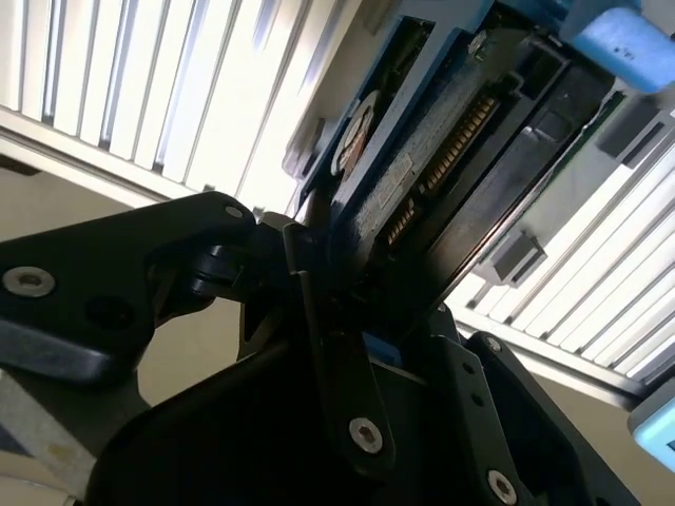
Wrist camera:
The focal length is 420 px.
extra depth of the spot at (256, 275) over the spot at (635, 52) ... 3.3 centimeters
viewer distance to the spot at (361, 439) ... 6.6 centimeters
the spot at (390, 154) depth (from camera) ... 12.3 centimeters
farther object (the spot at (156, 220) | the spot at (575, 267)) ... the spot at (575, 267)
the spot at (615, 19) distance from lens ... 7.3 centimeters
